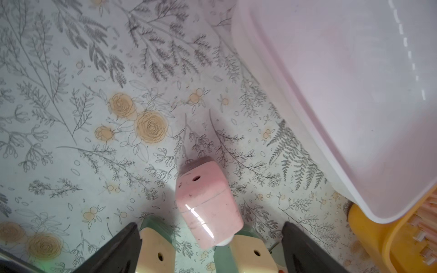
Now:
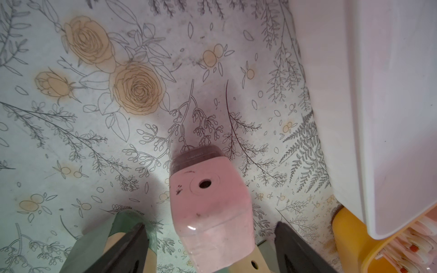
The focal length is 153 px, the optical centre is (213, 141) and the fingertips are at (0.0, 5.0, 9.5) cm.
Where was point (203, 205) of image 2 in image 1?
[193, 189]
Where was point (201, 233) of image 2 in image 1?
[194, 209]
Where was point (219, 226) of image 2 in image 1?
[205, 203]
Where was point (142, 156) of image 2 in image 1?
[158, 171]
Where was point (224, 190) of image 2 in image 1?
[207, 179]
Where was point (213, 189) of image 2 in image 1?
[200, 180]
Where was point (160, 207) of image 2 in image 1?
[175, 212]
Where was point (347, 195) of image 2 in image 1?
[337, 184]
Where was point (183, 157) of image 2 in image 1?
[187, 168]
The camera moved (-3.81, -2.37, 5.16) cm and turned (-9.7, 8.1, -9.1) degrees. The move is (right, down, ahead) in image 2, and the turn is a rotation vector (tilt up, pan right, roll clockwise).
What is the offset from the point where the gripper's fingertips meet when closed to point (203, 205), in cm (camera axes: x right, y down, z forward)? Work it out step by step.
Same point in image 1: (193, 189)
Lens distortion: small
With the camera's turn undone = (193, 189) rotated by (9.7, -8.1, 9.1) degrees = (166, 157)
Parallax in y = 157 - 205 = -48 px
Pixels from centre = 157 - 141 = 16 px
Depth = (focal length * move down - pixels from centre * move ahead) / parallax = (153 * (-2.37) - 16 * 5.16) / (-48) = (-362.61 - 82.56) / (-48) = -445.17 / (-48) = 9.3 cm
Right of the camera: about -0.6 cm
Down from the camera: about 3.6 cm
Offset = (right, down, depth) - fingertips = (-0.6, 3.6, 9.3) - (0.0, 5.0, 9.5) = (-0.6, -1.4, -0.2) cm
Between the fingers? maybe
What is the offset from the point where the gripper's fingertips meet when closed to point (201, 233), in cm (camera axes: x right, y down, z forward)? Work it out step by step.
Same point in image 1: (194, 209)
Lens distortion: small
With the camera's turn undone = (194, 209) rotated by (9.7, -8.1, 9.1) degrees = (165, 176)
Parallax in y = 176 - 233 = -57 px
Pixels from centre = 176 - 141 = 35 px
Depth = (focal length * move down - pixels from centre * move ahead) / parallax = (153 * (-2.37) - 35 * 5.16) / (-57) = (-362.61 - 180.6) / (-57) = -543.21 / (-57) = 9.5 cm
Right of the camera: about -0.7 cm
Down from the camera: about 5.4 cm
Offset = (right, down, depth) - fingertips = (-0.7, 5.4, 9.5) - (0.0, 5.0, 9.5) = (-0.7, 0.4, 0.0) cm
Between the fingers? yes
